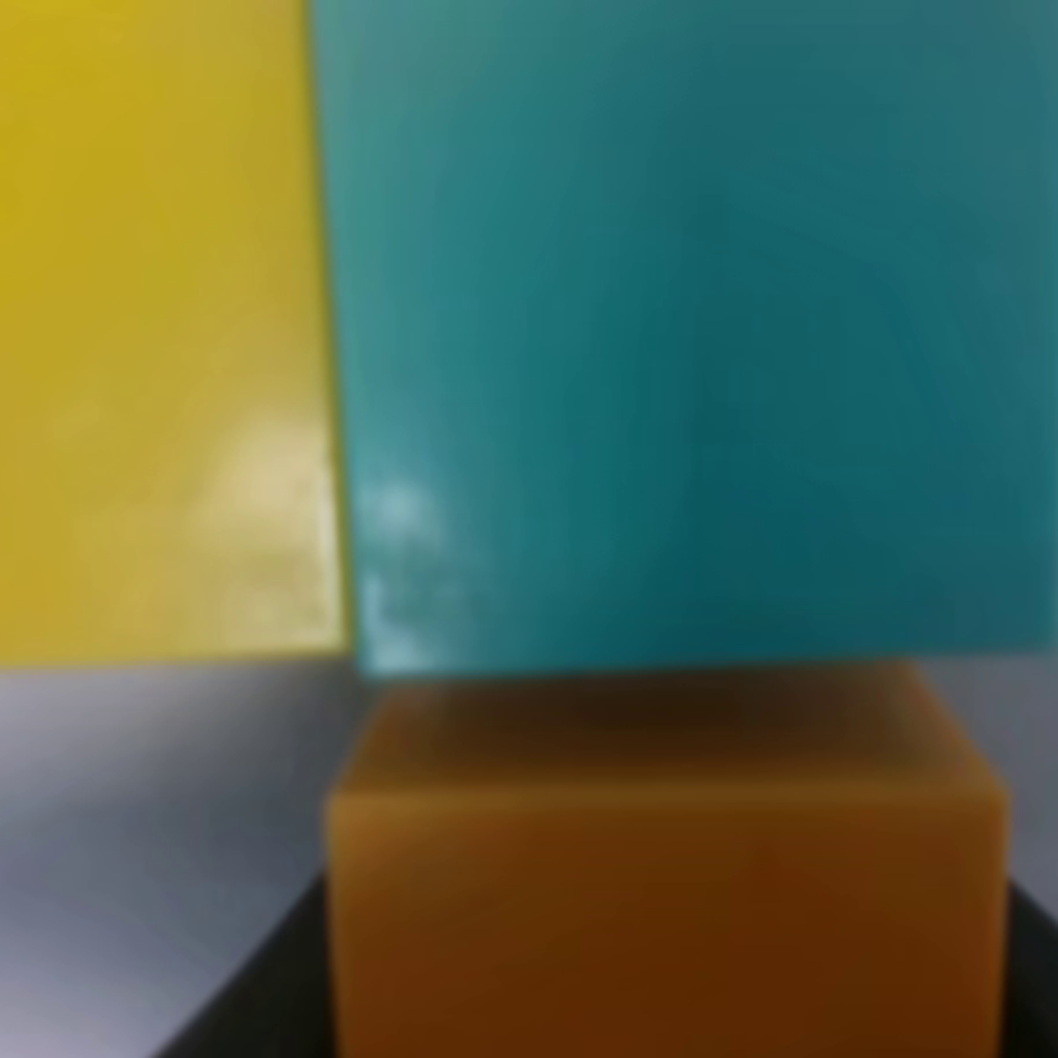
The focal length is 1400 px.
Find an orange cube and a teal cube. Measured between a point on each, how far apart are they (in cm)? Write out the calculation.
Orange cube: pixel (664, 890), depth ≈ 8.5 cm
Teal cube: pixel (698, 322), depth ≈ 7.4 cm
Difference across the image ≈ 3.3 cm
Depth difference = 8.5 - 7.4 = 1.1 cm
Straight-line distance = √(difference across the image² + depth difference²) = √(3.3² + 1.1²) = 3.5 cm
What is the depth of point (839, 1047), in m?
0.09
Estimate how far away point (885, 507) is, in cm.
7.8
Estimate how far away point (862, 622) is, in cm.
7.7
